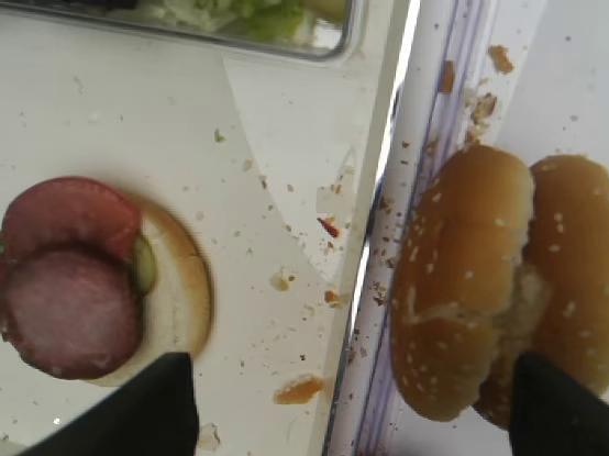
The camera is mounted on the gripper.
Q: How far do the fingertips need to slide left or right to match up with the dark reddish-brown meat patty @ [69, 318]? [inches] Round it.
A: left: 4
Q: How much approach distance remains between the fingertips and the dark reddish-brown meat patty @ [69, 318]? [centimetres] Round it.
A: 9
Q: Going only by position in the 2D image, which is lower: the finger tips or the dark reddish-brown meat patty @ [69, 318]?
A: the finger tips
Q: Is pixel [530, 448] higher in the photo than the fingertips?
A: no
